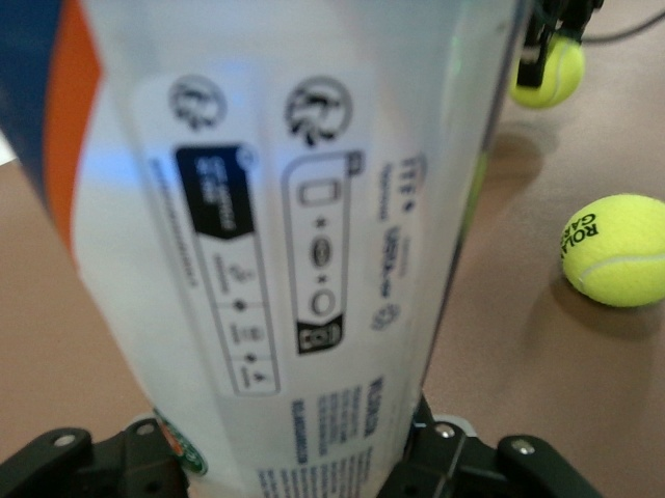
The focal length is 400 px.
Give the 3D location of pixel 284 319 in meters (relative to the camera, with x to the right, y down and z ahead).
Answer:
(-0.008, 0.010, 0.059)

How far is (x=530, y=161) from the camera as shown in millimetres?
387

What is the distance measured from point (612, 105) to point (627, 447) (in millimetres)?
431

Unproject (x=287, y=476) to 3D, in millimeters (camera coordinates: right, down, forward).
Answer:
(-10, 46, 83)

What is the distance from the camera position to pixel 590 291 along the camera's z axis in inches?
9.65

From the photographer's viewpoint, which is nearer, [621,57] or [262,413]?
[262,413]

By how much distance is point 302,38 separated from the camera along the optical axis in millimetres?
42

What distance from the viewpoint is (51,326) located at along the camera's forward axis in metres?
0.254

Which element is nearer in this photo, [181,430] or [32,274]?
[181,430]

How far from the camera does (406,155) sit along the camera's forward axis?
52 mm

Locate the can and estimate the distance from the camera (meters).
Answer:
[281,258], 0.053 meters

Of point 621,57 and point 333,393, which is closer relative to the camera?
point 333,393

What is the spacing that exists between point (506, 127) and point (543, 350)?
0.286 meters

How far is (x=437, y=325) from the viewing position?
85mm

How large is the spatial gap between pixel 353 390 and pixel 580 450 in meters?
0.187

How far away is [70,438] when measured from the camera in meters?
0.104

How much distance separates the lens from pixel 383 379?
0.074 m

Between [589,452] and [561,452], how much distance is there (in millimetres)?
14
